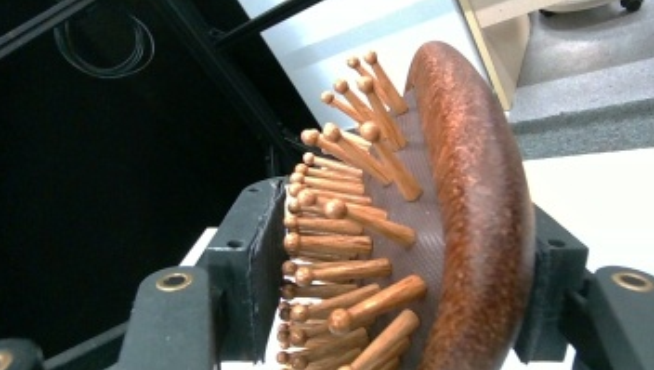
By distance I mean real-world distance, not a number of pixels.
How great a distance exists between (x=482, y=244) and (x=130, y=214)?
141.9 centimetres

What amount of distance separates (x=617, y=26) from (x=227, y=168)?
1.514m

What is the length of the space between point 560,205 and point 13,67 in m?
1.330

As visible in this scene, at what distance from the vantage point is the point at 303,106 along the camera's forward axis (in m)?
1.476

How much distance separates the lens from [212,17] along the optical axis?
1.315 meters

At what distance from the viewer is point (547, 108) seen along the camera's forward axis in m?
1.317

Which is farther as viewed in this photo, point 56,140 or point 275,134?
point 275,134

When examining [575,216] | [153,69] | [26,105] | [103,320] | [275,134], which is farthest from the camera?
[275,134]

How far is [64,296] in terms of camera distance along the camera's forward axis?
46.27 inches

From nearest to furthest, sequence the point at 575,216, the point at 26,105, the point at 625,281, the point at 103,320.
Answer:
1. the point at 625,281
2. the point at 575,216
3. the point at 26,105
4. the point at 103,320

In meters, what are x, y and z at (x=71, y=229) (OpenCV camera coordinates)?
(-0.741, 0.130, 1.193)

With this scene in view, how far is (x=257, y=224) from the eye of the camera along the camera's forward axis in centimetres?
9.0

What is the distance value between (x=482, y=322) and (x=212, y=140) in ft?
5.021

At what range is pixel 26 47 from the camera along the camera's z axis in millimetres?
1122

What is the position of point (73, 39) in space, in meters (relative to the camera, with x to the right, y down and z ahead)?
(-0.747, -0.428, 1.208)

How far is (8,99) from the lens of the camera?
1086 millimetres

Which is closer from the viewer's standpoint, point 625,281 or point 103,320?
point 625,281

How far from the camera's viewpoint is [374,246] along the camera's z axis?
0.303 ft

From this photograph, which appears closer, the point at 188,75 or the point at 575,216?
the point at 575,216

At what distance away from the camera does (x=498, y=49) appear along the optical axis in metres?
1.351

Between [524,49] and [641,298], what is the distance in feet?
5.870

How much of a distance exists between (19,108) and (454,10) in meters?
1.258

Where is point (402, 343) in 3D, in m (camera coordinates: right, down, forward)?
(0.015, 0.030, 0.077)
